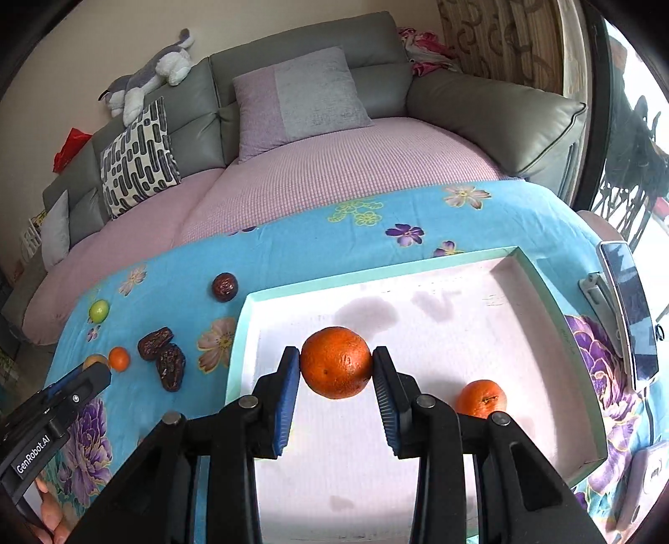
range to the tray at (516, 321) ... 19.5 cm
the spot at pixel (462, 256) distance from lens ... 22.6 cm
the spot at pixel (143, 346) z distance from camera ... 24.8 cm
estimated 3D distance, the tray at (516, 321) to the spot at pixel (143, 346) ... 41.3 cm
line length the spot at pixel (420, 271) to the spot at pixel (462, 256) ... 4.6 cm
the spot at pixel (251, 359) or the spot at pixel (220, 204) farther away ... the spot at pixel (220, 204)
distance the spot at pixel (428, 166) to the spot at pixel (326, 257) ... 28.9 cm
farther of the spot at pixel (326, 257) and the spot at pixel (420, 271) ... the spot at pixel (326, 257)
